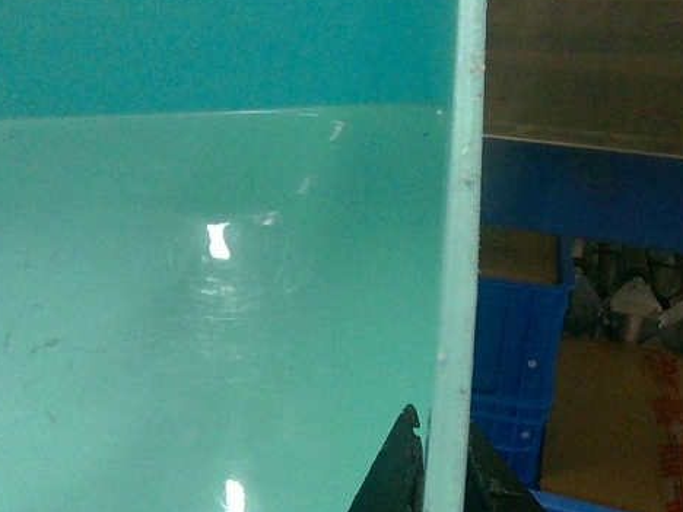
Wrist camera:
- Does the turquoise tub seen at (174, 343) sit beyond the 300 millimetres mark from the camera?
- no
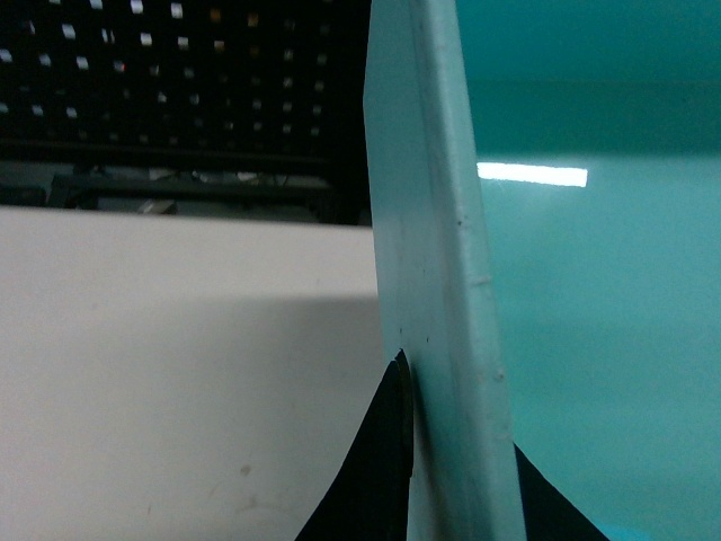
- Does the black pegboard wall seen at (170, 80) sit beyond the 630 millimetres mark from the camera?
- no
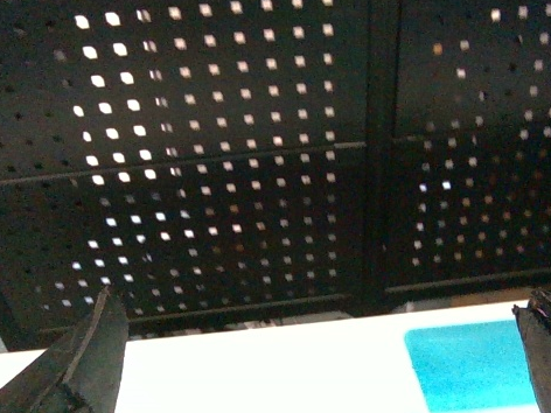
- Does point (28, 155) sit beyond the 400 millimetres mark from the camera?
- yes
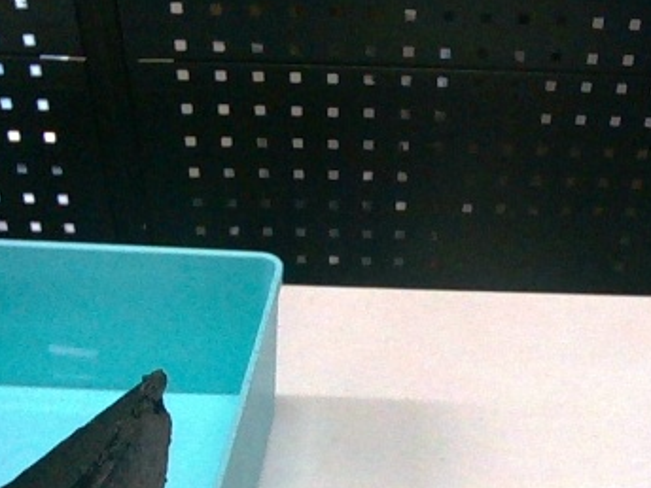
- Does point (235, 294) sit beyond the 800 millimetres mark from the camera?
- no
